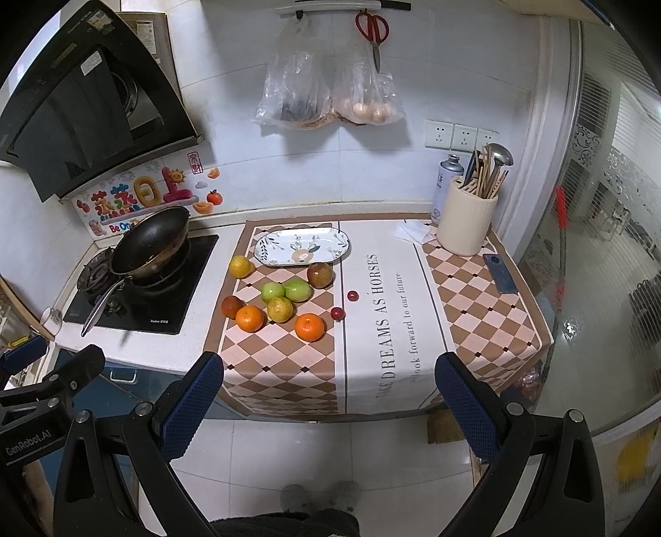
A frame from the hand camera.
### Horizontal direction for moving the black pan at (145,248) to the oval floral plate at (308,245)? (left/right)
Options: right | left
right

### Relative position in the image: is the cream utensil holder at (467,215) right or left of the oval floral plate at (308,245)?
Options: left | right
right

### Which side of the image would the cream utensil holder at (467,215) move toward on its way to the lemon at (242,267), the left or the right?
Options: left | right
left

